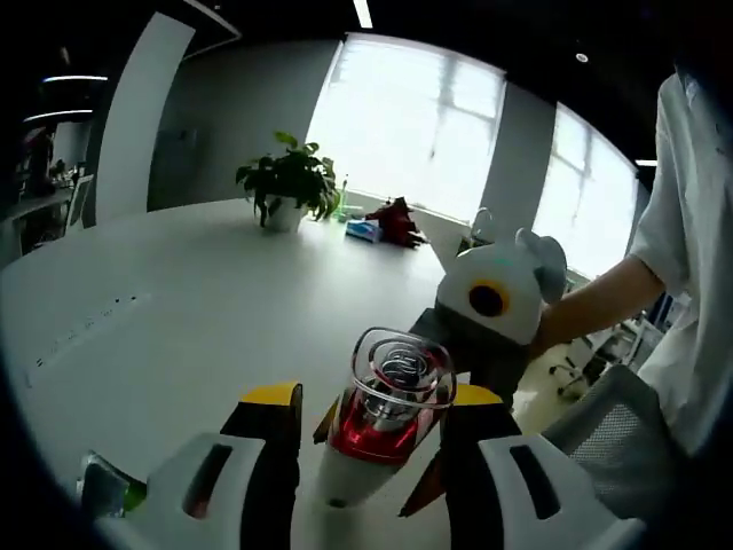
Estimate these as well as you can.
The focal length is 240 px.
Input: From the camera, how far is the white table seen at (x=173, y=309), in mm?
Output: 278 mm.
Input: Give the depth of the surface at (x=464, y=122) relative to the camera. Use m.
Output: 1.906 m.
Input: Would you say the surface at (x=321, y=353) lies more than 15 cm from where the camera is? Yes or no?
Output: Yes.
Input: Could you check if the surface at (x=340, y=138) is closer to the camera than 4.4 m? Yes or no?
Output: Yes.
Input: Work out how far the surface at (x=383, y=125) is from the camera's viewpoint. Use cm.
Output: 201.0 cm.
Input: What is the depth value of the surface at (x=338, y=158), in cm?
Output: 215.4 cm.
